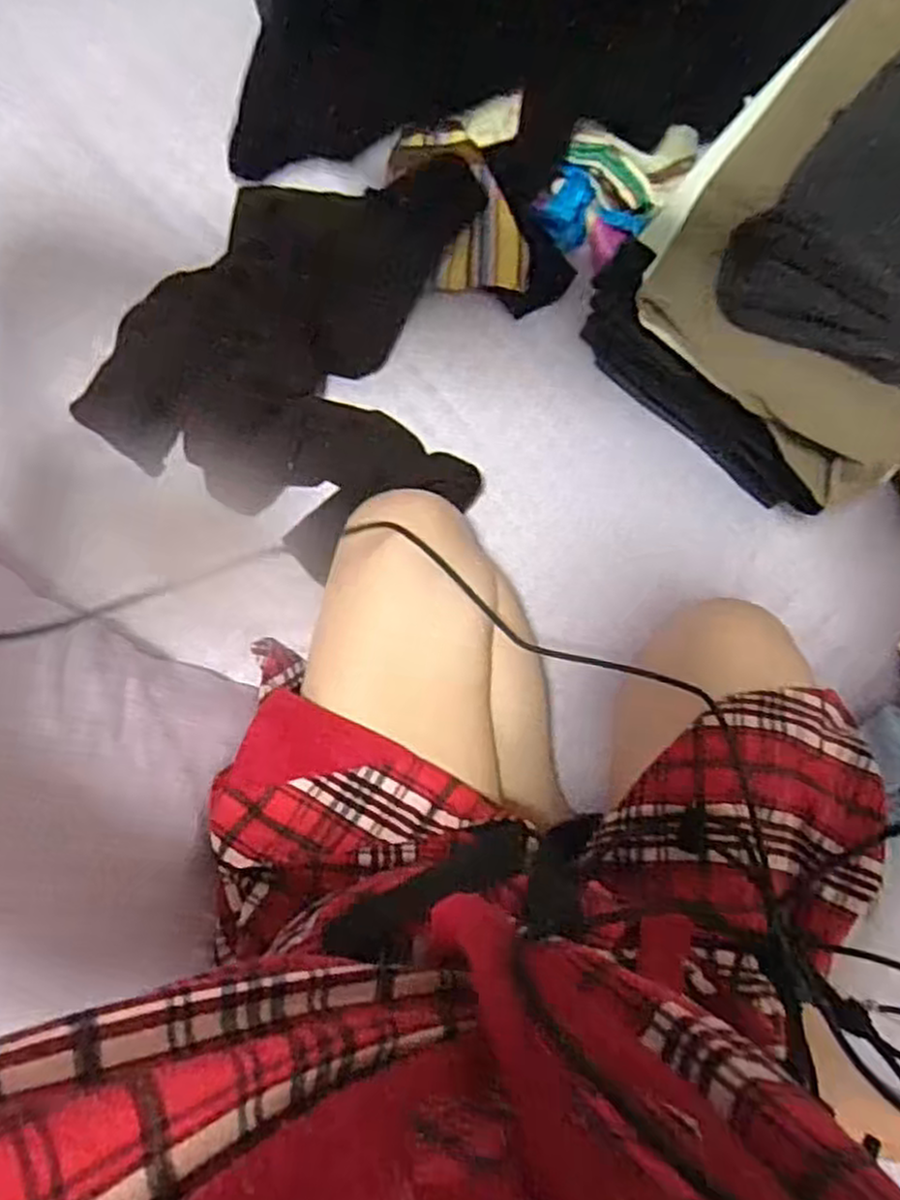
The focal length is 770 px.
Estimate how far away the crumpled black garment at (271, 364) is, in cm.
66.6
